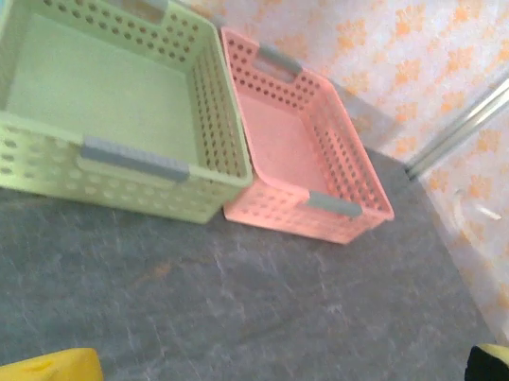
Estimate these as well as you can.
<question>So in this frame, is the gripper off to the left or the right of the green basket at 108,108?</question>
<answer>Right</answer>
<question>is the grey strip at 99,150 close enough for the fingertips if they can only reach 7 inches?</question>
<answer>No</answer>
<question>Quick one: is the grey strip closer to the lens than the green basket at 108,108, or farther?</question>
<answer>Closer</answer>
